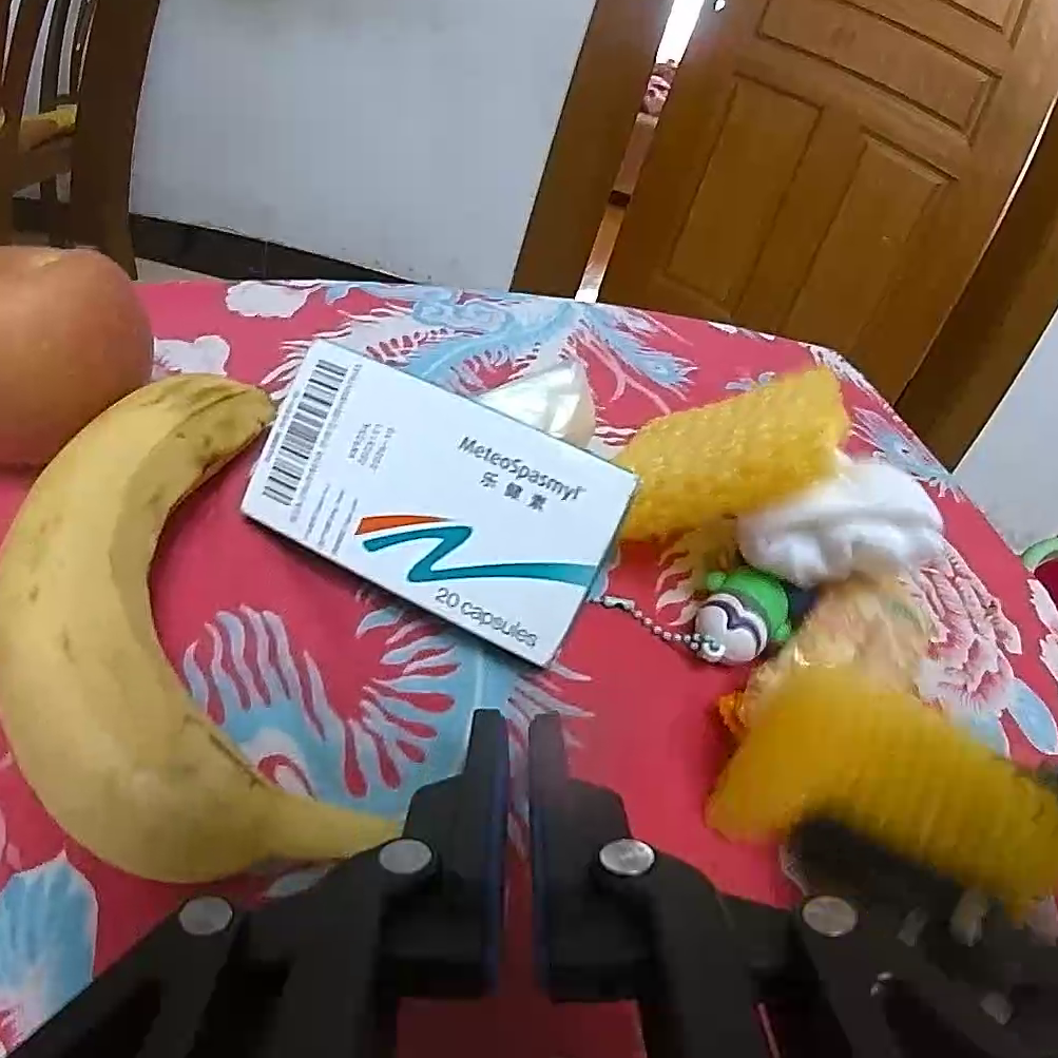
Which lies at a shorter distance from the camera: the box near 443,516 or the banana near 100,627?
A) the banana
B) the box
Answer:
A
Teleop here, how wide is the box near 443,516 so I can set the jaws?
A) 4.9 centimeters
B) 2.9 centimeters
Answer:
A
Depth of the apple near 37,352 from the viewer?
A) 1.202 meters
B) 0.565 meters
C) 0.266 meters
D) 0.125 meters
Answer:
D
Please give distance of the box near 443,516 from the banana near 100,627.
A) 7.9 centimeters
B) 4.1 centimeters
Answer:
A
